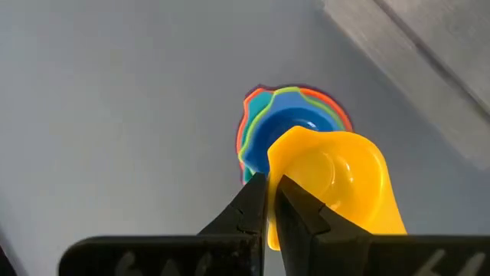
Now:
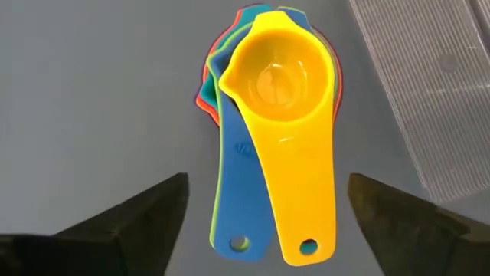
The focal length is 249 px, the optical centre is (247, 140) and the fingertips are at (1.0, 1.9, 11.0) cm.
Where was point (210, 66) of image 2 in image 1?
[243, 161]
